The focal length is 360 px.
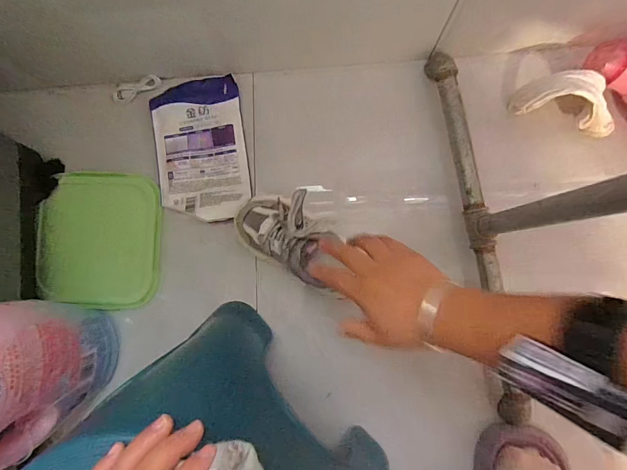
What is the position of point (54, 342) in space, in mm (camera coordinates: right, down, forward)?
(-293, 121, 387)

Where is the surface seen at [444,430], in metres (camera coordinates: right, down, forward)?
(0.175, 0.265, 0.509)

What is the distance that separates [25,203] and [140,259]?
0.171 meters

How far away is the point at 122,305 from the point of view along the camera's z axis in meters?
0.508

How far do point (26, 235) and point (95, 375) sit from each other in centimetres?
21.4

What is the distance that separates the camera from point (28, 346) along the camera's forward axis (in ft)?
1.144

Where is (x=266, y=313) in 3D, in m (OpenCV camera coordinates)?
(-0.069, 0.113, 0.516)

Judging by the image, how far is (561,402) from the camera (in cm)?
22.4

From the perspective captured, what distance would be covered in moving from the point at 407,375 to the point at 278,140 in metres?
0.389

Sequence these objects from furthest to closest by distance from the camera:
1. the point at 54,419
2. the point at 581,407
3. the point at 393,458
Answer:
the point at 393,458, the point at 54,419, the point at 581,407

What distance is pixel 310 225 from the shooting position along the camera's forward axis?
17.36 inches

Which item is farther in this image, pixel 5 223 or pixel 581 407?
pixel 5 223

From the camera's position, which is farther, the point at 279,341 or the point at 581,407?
the point at 279,341

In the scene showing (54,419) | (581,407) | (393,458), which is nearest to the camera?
(581,407)

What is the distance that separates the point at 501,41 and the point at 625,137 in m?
0.201

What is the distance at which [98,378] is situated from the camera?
47.7 cm

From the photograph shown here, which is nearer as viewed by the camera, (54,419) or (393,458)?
(54,419)

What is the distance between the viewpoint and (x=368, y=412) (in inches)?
20.10

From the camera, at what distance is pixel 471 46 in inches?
20.22

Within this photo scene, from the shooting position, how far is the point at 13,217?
0.447 m

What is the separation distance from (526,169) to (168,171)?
0.509 metres

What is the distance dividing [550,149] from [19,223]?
0.726 m

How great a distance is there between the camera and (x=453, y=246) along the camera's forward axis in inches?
21.42
